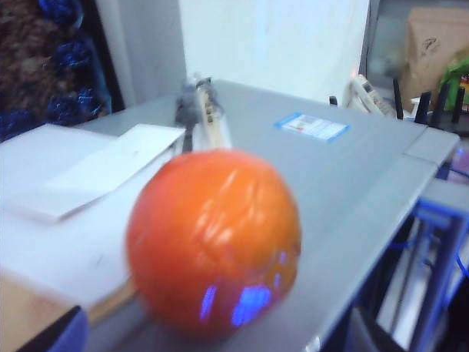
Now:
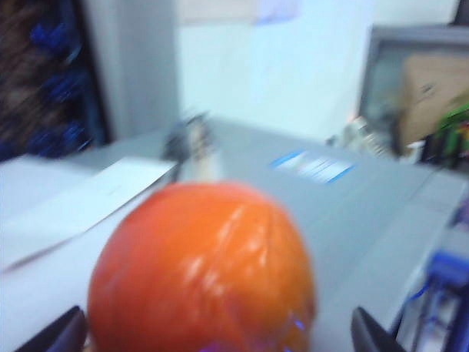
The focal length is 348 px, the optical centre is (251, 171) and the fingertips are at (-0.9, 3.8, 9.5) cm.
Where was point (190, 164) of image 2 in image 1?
[200, 128]
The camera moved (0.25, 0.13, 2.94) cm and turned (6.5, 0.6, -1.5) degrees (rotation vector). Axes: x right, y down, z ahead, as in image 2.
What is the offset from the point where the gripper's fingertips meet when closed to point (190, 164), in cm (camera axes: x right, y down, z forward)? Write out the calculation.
Same point in image 1: (200, 128)
Lens distortion: small
Corrected for the turn = (200, 128) rotated by (-6.5, -0.6, 1.5) degrees = (197, 166)
Disparity in x = 197 - 190 = 7 px, too small to triangulate
Depth ≈ 30.3 cm
Right of the camera = (x - centre x) · depth / focal length = (190 - 251) · 30.3 / 348 = -5.3 cm
Down from the camera = (y - centre y) · depth / focal length = (164 - 171) · 30.3 / 348 = -0.6 cm
From the fingertips = (right, down, depth) - fingertips = (-5.3, -0.6, 30.3) - (-0.9, 3.8, 9.5) = (-4.4, -4.4, 20.8) cm
Between the fingers? no
